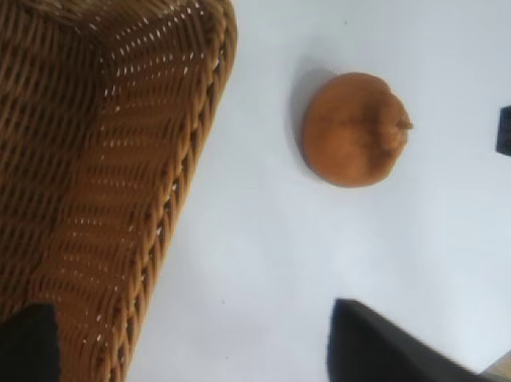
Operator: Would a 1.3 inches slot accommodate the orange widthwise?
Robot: No
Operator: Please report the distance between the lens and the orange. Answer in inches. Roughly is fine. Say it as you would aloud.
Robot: Fifteen inches
